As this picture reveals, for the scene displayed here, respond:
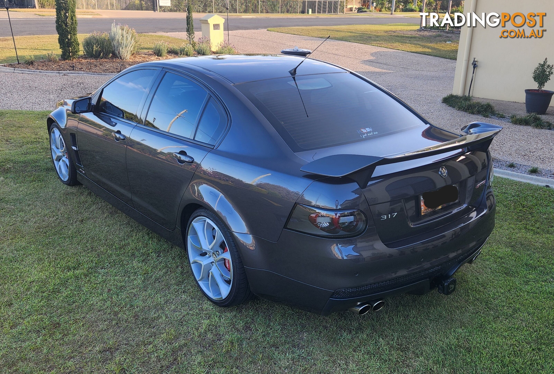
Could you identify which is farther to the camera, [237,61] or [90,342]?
[237,61]

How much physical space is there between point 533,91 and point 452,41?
59.8ft

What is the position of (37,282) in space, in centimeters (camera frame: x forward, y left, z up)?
(327, 179, -71)

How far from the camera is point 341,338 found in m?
2.75

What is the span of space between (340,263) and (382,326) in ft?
2.64

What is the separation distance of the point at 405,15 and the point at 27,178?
181ft

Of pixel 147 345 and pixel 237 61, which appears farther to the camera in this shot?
pixel 237 61

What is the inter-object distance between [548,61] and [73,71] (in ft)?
39.9

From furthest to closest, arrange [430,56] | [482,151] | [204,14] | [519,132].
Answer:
[204,14] → [430,56] → [519,132] → [482,151]

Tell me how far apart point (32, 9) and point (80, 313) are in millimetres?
41109

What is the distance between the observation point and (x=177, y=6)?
43.7 meters

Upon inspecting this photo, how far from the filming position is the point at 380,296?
2457mm

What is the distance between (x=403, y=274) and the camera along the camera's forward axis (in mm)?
2449

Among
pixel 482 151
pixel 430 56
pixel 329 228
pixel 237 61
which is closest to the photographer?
pixel 329 228

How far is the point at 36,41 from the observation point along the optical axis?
1811cm

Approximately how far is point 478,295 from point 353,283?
1304 millimetres

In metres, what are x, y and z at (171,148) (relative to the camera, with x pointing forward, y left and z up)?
(3.20, 0.78, 0.28)

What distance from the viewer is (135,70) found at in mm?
3928

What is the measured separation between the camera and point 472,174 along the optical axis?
2750 mm

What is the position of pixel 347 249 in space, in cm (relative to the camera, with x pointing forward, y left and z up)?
(231, -38, -33)

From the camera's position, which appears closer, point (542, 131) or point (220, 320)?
point (220, 320)

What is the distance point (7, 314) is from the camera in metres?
2.93

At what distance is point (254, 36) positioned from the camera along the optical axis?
23672mm
